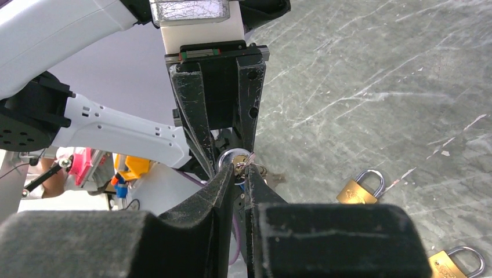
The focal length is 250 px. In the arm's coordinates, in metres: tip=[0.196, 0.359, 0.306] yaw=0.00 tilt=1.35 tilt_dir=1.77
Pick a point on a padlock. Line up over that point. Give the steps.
Padlock: at (354, 195)
Where the gripper would land: (391, 211)
Error right in the image ≈ -0.042 m
Error up in the image ≈ 0.026 m
Image right, in the arm's axes = (cos(yaw), sin(yaw)) = (cos(0.00), sin(0.00)) = (1.000, 0.000)
Image up, in the arm's axes = (-sin(yaw), cos(yaw)) = (0.000, 1.000)
Move = error right * image right + error up * image up = -0.042 * (1.000, 0.000) + 0.026 * (0.000, 1.000) = (-0.042, 0.026) m
Target = tip + move = (0.196, 0.359) + (-0.042, 0.026) = (0.154, 0.385) m
Distance to move = sqrt((-0.042)^2 + 0.026^2) = 0.049 m
Already lined up (within 0.02 m)? 0.049 >= 0.02, so no
